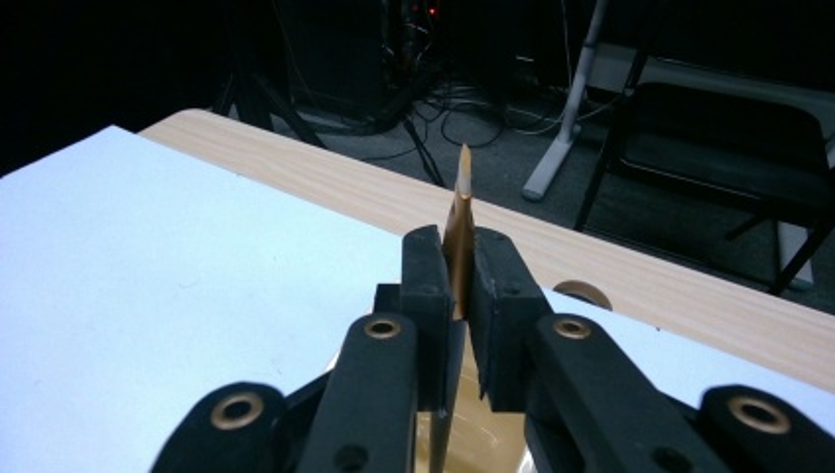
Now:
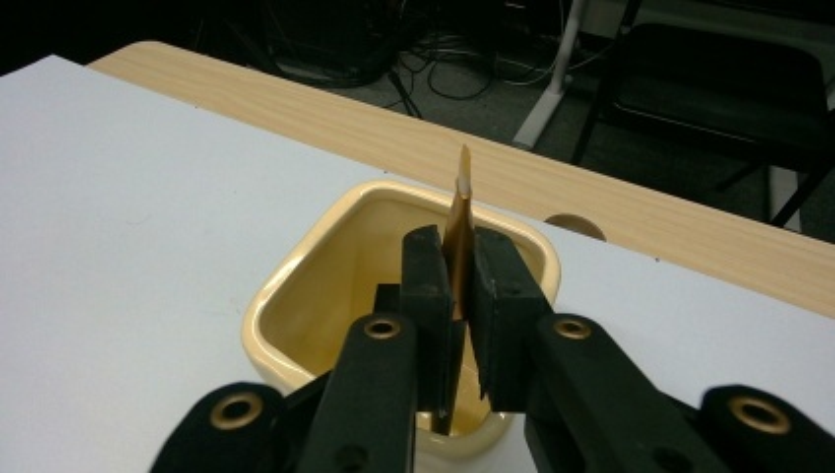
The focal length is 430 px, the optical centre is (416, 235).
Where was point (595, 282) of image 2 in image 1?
hidden
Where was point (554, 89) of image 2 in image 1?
[563, 139]
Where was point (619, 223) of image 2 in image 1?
[623, 290]
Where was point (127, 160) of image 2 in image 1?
[177, 226]
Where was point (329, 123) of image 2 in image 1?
[356, 189]
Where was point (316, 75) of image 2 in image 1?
[334, 124]
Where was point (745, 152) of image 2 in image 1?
[750, 207]
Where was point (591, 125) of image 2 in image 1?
[599, 177]
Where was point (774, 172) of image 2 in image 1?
[782, 225]
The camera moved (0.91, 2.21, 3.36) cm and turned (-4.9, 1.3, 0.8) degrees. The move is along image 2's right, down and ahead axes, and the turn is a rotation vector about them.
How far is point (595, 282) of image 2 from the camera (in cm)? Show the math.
Same point in image 1: hidden, so can't triangulate
Depth by eye ≈ 26.7 cm
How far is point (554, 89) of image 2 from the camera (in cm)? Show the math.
Same point in image 1: (563, 139)
Lens distortion: small
Without the rotation = (563, 139) rotated by (4.9, -1.3, -0.8) degrees = (554, 98)
Parallax in y = 98 - 89 = 9 px, too small to triangulate
Depth by eye ≈ 150.3 cm
